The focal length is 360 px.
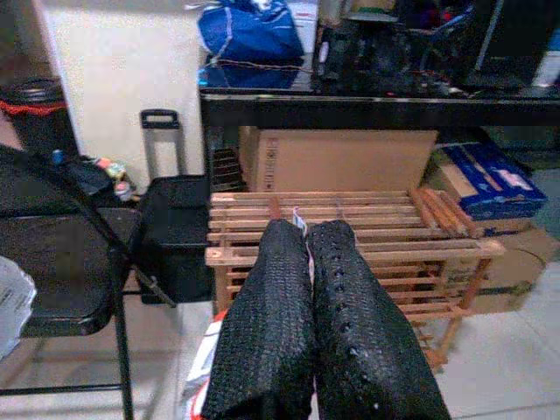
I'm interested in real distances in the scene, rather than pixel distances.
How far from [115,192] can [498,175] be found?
1308 mm

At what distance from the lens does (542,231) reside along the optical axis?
1.043 metres

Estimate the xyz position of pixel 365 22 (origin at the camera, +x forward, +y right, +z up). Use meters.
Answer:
(0.868, 0.212, 0.459)

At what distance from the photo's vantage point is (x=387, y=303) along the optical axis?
0.222 feet

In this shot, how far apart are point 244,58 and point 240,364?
3.577ft

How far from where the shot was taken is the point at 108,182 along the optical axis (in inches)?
52.73

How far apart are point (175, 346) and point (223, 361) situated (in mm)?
1022

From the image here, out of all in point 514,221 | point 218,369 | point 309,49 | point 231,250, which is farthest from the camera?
point 309,49

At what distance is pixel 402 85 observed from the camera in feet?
2.870

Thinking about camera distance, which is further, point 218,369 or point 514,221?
point 514,221

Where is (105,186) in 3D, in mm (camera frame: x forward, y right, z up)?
(1333, -663, 77)

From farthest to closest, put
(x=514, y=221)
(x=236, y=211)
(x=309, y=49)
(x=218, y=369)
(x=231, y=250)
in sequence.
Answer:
(x=309, y=49) → (x=514, y=221) → (x=236, y=211) → (x=231, y=250) → (x=218, y=369)

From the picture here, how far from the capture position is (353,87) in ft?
2.776

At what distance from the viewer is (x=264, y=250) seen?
0.080 meters

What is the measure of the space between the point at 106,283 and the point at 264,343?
0.730m

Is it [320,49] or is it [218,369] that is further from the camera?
[320,49]

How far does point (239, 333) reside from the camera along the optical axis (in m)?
0.060

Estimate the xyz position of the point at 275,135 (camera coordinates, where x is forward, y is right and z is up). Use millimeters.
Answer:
(836, -11, 171)

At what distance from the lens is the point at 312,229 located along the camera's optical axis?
9.4 centimetres

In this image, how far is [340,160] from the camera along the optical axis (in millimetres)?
894

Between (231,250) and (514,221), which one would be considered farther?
(514,221)

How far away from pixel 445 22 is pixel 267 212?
65.9 centimetres

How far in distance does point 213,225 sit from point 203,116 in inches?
9.66
